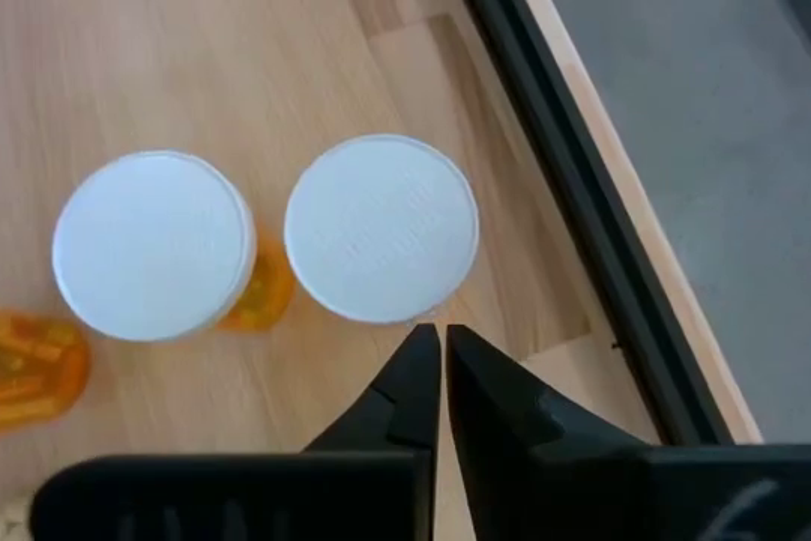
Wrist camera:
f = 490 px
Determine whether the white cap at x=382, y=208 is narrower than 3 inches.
Yes.
